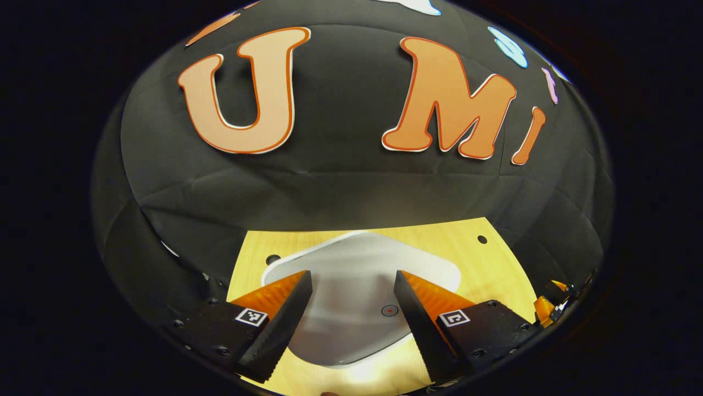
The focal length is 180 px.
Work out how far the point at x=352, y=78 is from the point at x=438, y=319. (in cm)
36.8 centimetres
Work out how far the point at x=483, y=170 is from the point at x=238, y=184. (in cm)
75.3 centimetres
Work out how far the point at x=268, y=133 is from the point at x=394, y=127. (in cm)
25.3 centimetres
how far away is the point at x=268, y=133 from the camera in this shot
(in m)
0.297 metres
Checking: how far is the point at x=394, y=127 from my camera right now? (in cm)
32.2 centimetres
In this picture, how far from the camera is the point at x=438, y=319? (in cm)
6.5 centimetres
